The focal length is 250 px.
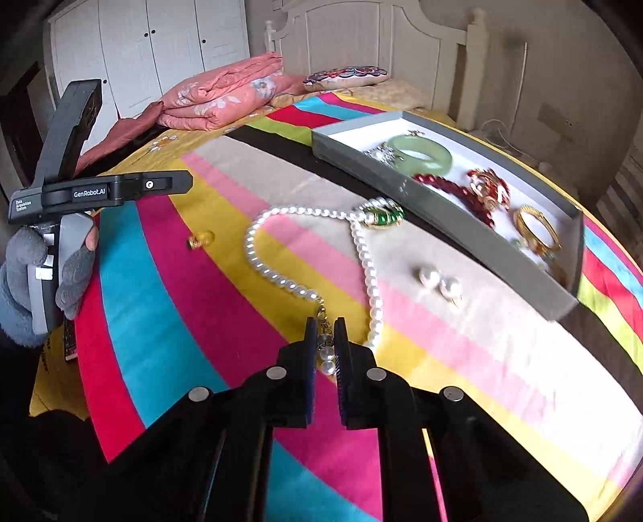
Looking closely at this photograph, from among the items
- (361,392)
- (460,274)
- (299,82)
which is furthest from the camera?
(299,82)

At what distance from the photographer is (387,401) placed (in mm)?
62

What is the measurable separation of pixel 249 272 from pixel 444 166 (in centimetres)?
21.1

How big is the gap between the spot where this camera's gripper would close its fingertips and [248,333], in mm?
46

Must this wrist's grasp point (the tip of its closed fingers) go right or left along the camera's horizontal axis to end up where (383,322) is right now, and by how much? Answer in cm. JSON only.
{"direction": "right", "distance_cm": 3.4}

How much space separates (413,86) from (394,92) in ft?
0.606

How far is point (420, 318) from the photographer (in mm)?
138

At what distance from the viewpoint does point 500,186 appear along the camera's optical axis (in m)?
0.171

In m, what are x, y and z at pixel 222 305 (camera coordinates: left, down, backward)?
(0.066, 0.026, -0.150)

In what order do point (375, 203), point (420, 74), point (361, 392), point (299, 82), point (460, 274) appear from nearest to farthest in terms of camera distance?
point (361, 392)
point (460, 274)
point (375, 203)
point (420, 74)
point (299, 82)

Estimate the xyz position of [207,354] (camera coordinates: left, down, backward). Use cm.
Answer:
(6.8, 5.3, -12.9)

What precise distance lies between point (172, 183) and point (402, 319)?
0.189 metres

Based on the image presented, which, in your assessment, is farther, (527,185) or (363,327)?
(527,185)

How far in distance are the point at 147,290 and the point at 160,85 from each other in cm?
218.9

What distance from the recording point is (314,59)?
1.145 m

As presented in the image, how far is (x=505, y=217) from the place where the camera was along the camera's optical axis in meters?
0.190

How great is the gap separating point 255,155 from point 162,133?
1158 mm

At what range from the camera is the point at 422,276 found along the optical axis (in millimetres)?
151

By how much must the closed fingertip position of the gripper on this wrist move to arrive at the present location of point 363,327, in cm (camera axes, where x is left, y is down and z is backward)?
(-2.1, -0.1, -0.8)

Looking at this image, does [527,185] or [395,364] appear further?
[527,185]

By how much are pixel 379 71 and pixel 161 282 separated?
1103 mm

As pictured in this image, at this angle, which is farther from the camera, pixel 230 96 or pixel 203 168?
pixel 230 96

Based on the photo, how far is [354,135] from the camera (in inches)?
11.05

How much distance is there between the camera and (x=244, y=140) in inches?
12.70

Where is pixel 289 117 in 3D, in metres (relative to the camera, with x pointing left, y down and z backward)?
(0.059, -0.259, -0.377)

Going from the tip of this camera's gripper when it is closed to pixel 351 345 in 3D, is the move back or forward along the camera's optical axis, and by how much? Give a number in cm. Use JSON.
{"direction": "back", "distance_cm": 3.6}

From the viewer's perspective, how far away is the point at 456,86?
72.2cm
